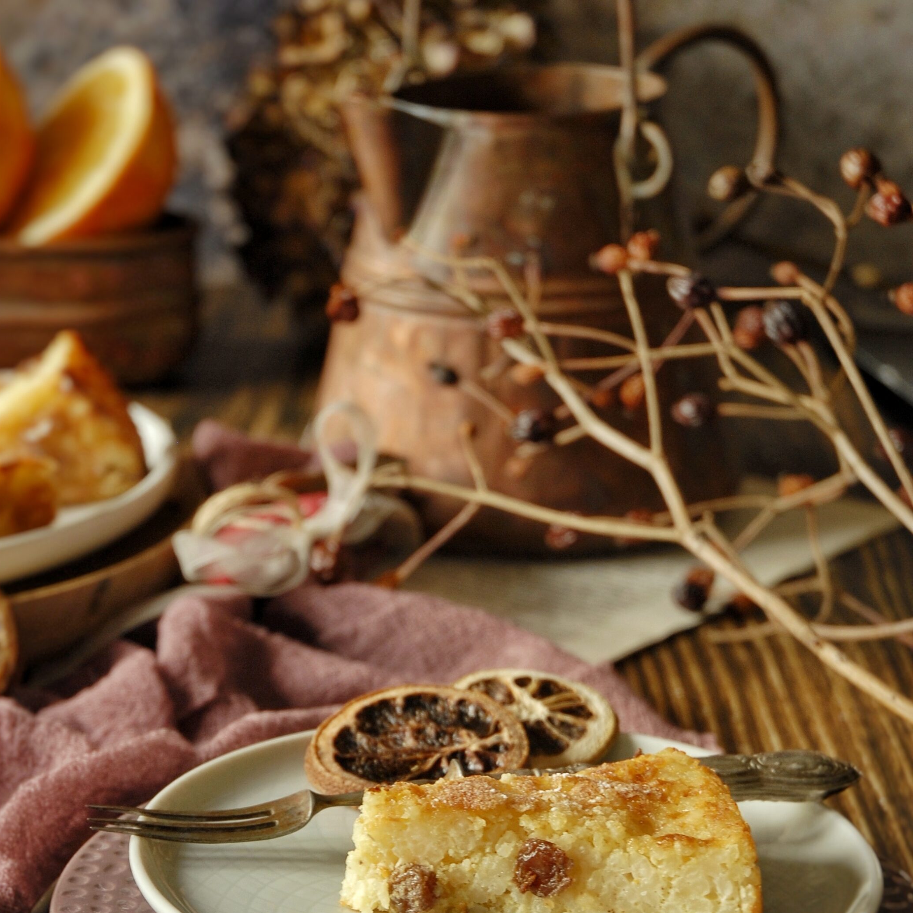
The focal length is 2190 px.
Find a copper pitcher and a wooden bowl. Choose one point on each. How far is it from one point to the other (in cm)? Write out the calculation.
Copper pitcher: pixel (543, 232), depth: about 74.3 cm
Wooden bowl: pixel (16, 295), depth: about 100.8 cm
Difference in the image plane: about 21.9 cm
Depth difference = 100.8 - 74.3 = 26.5 cm
Total distance = sqrt(difference in the image plane^2 + depth difference^2) = sqrt(21.9^2 + 26.5^2) = 34.4 cm
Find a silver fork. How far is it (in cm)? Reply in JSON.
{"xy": [312, 802], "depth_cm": 51.3}
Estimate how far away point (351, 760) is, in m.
0.533
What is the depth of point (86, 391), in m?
0.759
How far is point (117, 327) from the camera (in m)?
1.029
